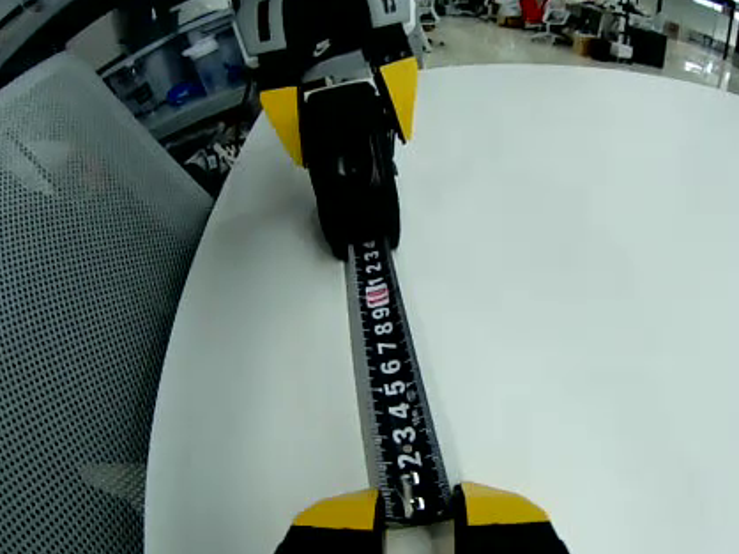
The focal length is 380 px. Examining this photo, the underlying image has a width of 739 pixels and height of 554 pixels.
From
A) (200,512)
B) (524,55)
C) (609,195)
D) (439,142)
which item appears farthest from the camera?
(524,55)

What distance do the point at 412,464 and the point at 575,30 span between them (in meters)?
4.84

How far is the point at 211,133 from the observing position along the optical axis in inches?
55.61

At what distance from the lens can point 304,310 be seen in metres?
0.19

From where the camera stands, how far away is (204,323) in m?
0.20

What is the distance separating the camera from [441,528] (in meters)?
0.10

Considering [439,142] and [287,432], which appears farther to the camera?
[439,142]

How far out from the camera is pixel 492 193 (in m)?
0.24

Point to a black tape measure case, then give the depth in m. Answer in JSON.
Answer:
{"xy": [349, 169], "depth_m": 0.186}

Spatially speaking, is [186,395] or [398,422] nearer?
[398,422]

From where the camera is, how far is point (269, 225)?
25.9 centimetres

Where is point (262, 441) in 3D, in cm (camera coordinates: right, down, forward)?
(-4.8, 6.8, 14.4)

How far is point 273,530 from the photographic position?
0.381 feet

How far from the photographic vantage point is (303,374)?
0.17 metres

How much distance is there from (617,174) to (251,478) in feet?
1.02

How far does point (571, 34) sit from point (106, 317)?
189.39 inches

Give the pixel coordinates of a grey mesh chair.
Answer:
(11, 369)

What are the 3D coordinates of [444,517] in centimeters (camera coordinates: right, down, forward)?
(2.2, 7.6, 9.9)

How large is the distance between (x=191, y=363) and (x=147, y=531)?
92 millimetres
